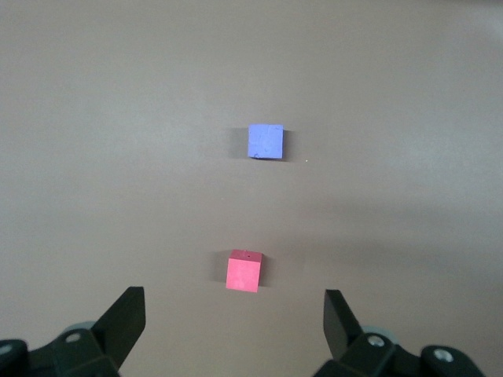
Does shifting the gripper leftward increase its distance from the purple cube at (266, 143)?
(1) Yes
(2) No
(1)
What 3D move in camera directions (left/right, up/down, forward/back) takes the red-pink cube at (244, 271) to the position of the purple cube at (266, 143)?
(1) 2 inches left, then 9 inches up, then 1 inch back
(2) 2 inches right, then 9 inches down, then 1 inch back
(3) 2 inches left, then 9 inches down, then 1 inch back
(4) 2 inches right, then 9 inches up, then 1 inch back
(4)
